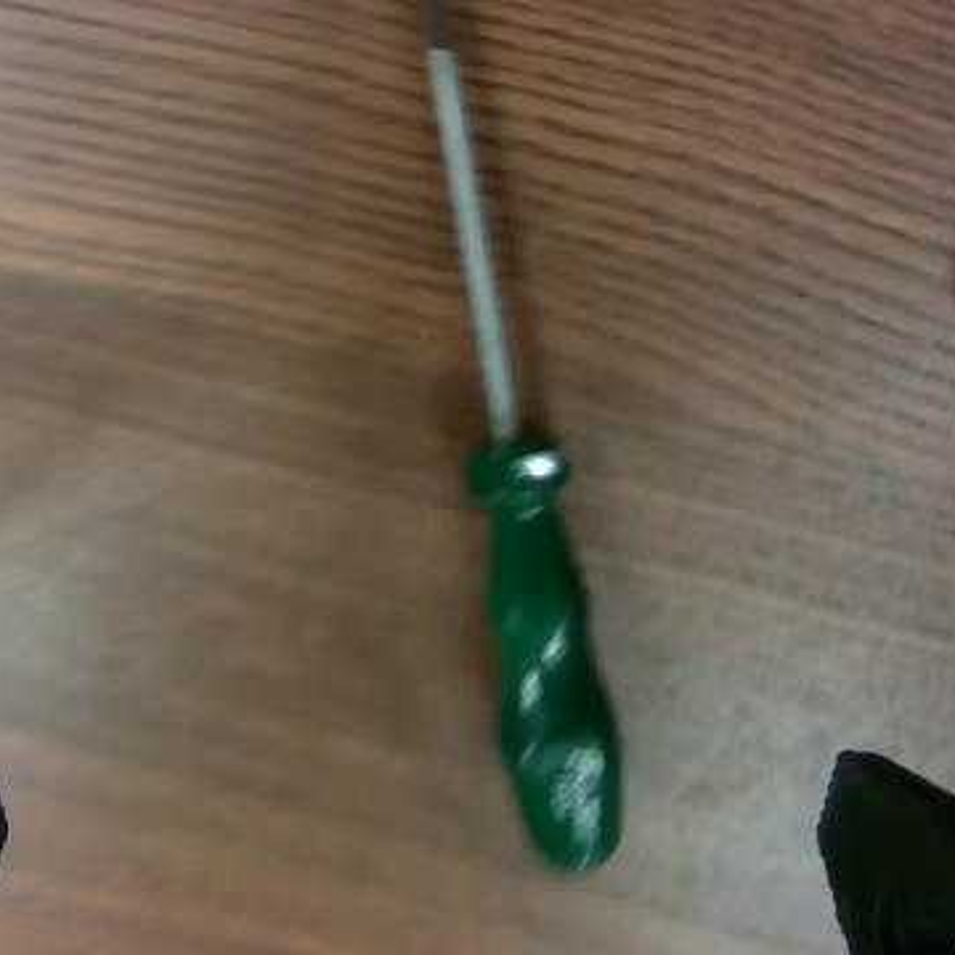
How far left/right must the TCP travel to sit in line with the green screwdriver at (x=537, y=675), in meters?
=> right by 0.019 m
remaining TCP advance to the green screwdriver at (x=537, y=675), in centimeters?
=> around 3.3 cm
